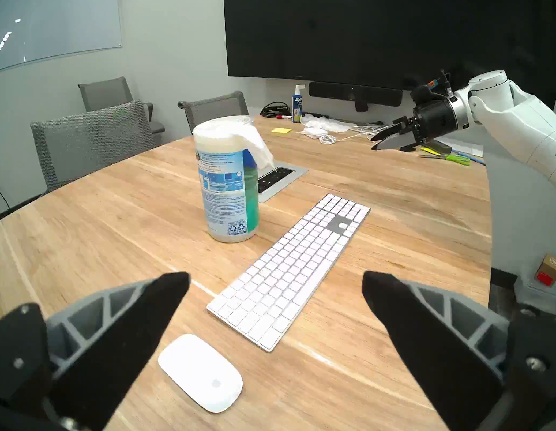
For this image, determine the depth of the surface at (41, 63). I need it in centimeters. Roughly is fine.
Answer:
about 159 cm
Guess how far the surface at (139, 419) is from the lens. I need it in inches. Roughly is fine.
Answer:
about 10 in
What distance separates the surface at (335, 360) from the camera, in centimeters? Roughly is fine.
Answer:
about 32 cm
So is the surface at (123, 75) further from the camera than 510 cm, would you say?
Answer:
nope
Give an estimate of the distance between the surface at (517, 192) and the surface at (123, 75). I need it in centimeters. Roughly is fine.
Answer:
about 313 cm
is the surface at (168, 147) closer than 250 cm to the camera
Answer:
yep
